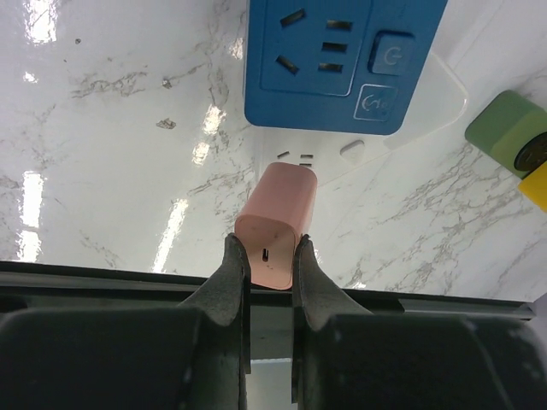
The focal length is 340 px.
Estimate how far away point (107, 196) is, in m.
0.223
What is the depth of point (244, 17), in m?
0.173
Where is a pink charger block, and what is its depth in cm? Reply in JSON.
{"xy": [272, 222], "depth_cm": 13.1}
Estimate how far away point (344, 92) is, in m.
0.115
